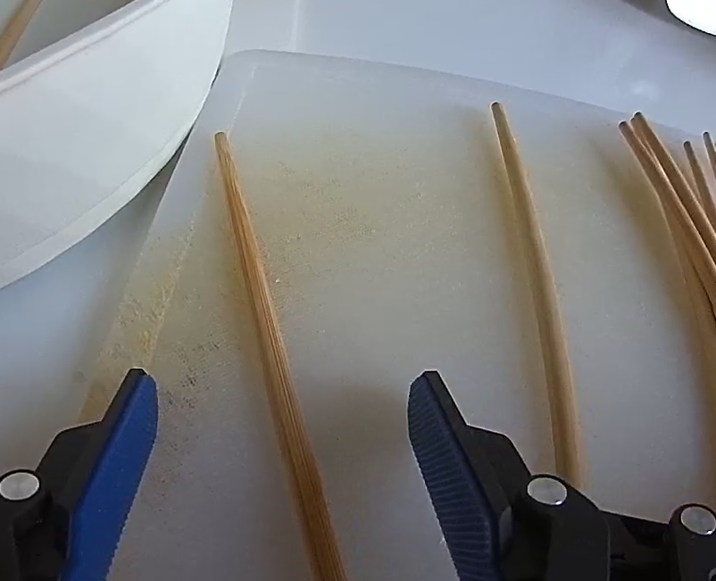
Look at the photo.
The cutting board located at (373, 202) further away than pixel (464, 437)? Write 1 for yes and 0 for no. 1
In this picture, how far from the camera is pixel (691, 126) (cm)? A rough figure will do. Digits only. 25
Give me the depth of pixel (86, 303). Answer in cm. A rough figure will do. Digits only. 14
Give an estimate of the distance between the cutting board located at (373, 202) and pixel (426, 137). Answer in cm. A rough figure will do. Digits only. 4
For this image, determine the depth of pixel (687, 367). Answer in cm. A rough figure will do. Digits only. 15
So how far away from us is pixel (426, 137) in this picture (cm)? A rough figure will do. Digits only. 19
